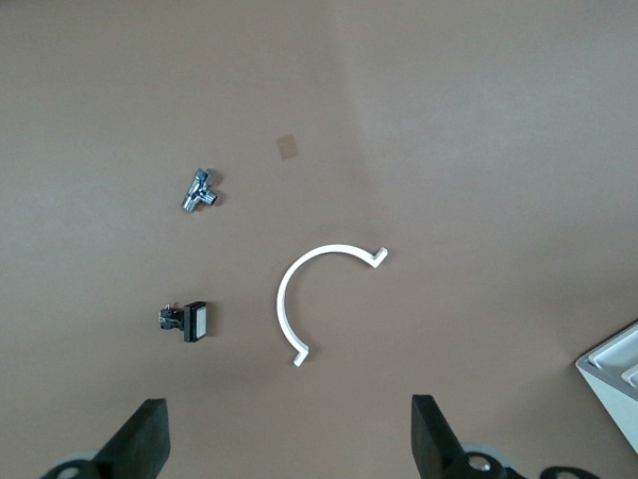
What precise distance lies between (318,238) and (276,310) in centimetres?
11.5

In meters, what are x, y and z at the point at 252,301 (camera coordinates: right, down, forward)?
(-0.092, 0.087, 0.571)

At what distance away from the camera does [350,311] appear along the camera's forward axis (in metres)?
0.568

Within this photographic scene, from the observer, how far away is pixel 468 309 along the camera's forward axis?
56.3cm

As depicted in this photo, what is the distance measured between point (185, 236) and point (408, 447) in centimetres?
43.3

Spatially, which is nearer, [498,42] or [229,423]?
[498,42]

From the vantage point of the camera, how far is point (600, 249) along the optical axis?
552 mm

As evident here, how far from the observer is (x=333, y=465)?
0.582 metres

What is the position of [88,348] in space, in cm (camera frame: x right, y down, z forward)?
(-33.1, 15.7, 58.3)

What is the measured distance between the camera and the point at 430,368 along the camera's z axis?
0.569 metres

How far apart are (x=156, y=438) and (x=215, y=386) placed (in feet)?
1.552

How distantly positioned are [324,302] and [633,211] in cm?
43.1

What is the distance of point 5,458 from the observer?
0.596 m

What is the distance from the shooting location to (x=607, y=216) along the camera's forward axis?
54.9 cm

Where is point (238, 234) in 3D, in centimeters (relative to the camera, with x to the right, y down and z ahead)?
(-11.0, -0.6, 56.6)

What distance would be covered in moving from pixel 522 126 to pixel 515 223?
0.128m

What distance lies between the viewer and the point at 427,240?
559 mm

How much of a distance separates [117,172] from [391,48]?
0.406 metres

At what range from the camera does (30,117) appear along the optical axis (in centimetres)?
56.6
